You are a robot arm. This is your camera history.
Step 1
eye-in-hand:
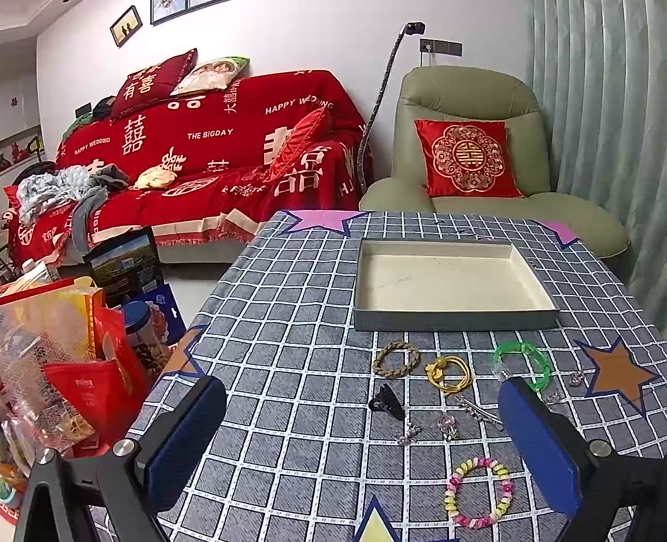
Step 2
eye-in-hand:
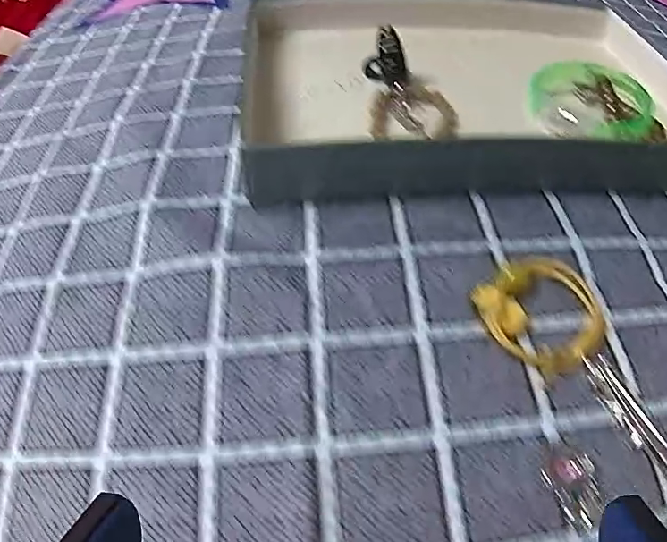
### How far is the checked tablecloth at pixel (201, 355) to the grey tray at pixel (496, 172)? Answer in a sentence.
The actual distance between the checked tablecloth at pixel (201, 355) and the grey tray at pixel (496, 172) is close to 16 centimetres.

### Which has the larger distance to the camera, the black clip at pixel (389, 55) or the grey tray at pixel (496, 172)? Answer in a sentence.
Of the black clip at pixel (389, 55) and the grey tray at pixel (496, 172), the one farther from the camera is the black clip.

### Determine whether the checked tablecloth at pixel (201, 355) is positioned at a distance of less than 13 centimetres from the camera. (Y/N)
N

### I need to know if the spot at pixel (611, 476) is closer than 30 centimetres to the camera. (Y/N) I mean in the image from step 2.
Y

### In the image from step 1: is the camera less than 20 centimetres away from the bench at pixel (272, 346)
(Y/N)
N

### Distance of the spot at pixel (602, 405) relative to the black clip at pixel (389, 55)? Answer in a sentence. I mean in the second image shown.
Going straight from the black clip at pixel (389, 55) to the spot at pixel (602, 405) covers 23 centimetres.

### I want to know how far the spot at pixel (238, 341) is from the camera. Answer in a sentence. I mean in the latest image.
The spot at pixel (238, 341) lies at roughly 21 centimetres from the camera.

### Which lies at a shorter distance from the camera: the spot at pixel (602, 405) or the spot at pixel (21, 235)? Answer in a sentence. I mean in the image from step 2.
Of the spot at pixel (602, 405) and the spot at pixel (21, 235), the one in front from the camera's view is the spot at pixel (602, 405).

